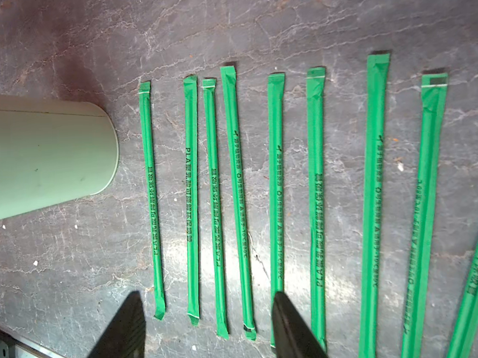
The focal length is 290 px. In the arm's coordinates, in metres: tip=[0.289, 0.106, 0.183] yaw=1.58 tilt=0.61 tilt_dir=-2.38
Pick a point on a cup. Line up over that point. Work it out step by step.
Cup: at (36, 159)
Where the gripper would land: (296, 204)
Error right in the picture ~ -0.198 m
Error up in the picture ~ 0.035 m
Picture right, in the arm's axes = (cos(yaw), sin(yaw)) = (cos(1.58), sin(1.58)) = (-0.009, 1.000)
Picture up, in the arm's axes = (-sin(yaw), cos(yaw)) = (-1.000, -0.009)
Move = error right * picture right + error up * picture up = -0.198 * (-0.009, 1.000) + 0.035 * (-1.000, -0.009) = (-0.033, -0.198) m
Goal = tip + move = (0.289, 0.106) + (-0.033, -0.198) = (0.256, -0.092) m
Distance to move = sqrt((-0.033)**2 + (-0.198)**2) = 0.201 m
Lined up before moving (within 0.02 m)? 0.201 >= 0.02, so no
